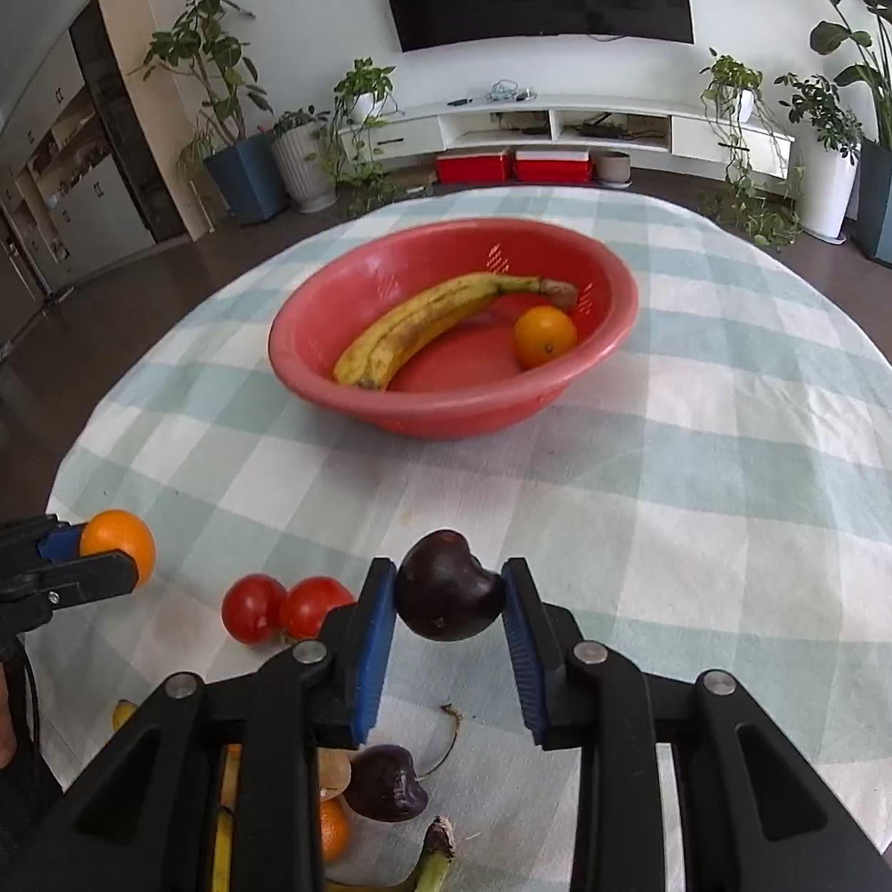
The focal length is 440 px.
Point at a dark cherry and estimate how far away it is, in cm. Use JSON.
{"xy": [449, 586], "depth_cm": 10.8}
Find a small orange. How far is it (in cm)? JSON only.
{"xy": [543, 337], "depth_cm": 21.8}
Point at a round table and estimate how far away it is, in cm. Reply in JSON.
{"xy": [766, 465], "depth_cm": 17.5}
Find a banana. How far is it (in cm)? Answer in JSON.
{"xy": [439, 315], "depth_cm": 25.7}
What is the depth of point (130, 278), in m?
2.39
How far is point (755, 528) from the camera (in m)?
0.16
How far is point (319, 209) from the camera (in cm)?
200.0
